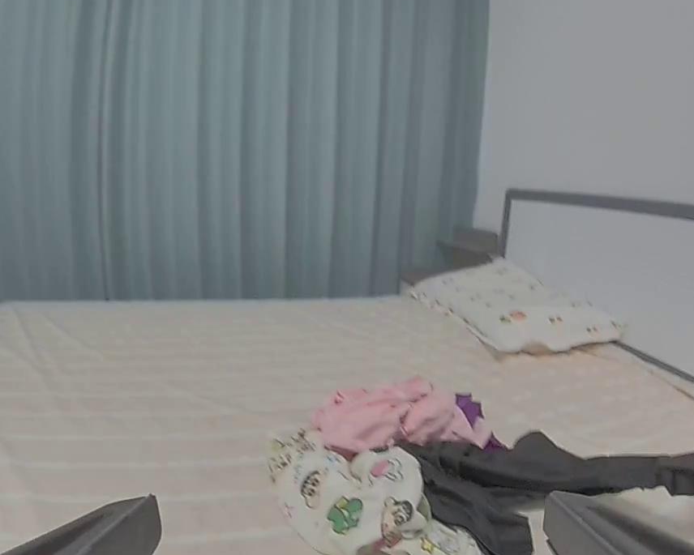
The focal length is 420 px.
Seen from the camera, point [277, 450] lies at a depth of 60.4 centimetres.
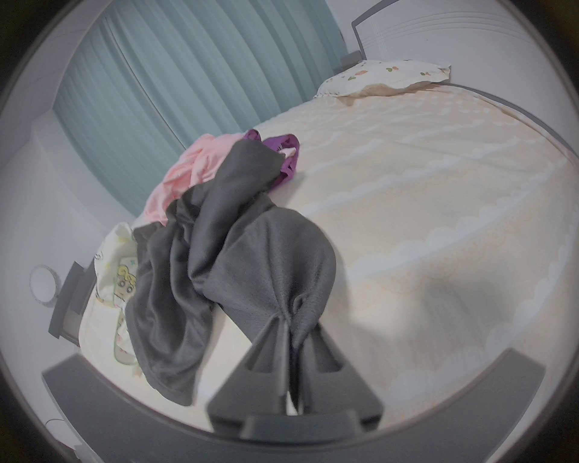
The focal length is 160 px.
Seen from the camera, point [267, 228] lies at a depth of 11.2 centimetres.
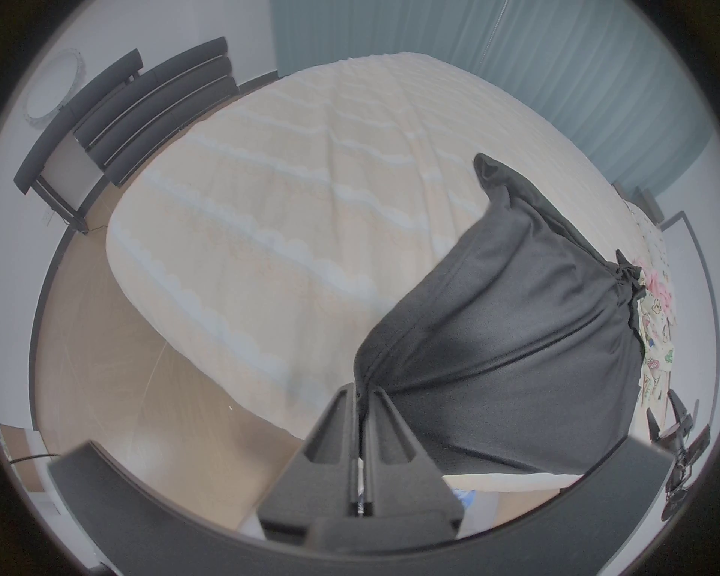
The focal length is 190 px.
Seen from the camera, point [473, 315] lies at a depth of 13.4 centimetres.
